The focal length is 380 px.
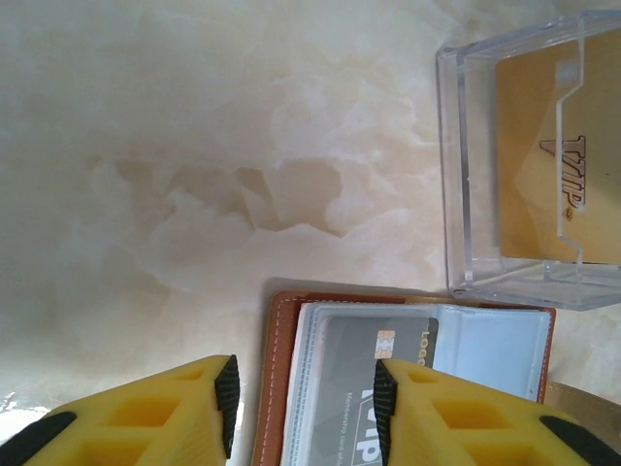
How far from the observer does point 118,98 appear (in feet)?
0.362

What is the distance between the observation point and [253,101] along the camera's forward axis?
12.7cm

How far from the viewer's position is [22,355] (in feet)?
0.347

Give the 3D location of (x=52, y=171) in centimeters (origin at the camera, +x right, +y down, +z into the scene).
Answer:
(-7.0, -1.8, 10.5)

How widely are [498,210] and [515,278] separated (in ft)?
0.122

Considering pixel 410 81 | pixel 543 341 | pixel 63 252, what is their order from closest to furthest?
pixel 63 252, pixel 410 81, pixel 543 341

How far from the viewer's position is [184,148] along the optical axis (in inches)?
4.70

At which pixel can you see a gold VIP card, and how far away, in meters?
(543, 165), 0.159 meters

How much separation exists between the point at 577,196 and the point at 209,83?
0.146 meters

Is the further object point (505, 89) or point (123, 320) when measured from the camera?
point (505, 89)

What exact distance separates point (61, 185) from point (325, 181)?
0.084 m

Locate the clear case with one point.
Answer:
[461,165]

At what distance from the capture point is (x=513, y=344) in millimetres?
178

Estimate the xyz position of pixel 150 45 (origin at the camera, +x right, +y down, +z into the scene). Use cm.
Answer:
(-4.6, -5.7, 11.3)

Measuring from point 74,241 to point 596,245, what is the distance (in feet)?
0.606

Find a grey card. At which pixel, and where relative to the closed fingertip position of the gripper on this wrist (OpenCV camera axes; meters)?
[351, 371], offset (0.017, 0.015, 0.046)

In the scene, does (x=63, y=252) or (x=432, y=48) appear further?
(x=432, y=48)

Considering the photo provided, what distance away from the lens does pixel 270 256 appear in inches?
5.29

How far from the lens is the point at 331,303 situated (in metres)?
0.137

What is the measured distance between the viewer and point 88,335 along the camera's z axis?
0.112 m
